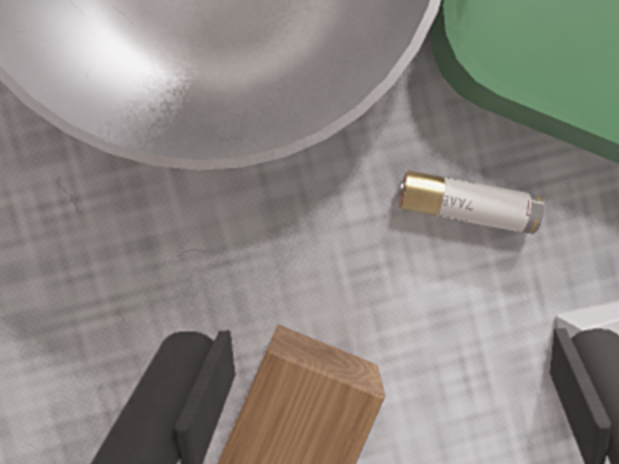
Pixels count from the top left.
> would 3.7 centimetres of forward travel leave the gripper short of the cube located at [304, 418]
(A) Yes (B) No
(A) Yes
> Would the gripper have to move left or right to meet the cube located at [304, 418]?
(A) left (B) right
(A) left
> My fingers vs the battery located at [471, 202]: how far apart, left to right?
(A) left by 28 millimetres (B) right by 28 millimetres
(B) right by 28 millimetres
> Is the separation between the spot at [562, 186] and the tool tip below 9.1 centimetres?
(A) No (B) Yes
(A) No
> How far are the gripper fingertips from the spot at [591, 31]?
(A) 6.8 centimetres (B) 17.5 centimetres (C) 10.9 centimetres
(B) 17.5 centimetres
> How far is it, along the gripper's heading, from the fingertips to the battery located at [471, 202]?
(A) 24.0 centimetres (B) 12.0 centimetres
(B) 12.0 centimetres
